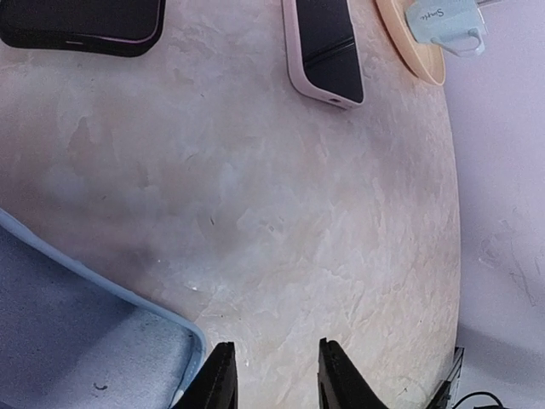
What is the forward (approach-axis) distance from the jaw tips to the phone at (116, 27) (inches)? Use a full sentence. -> To be level with the phone at (116, 27), the gripper must still advance 2.3 inches.
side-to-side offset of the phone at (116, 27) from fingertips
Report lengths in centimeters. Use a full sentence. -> Laterally, the phone at (116, 27) lies away from the gripper tips by 6.6 centimeters left.
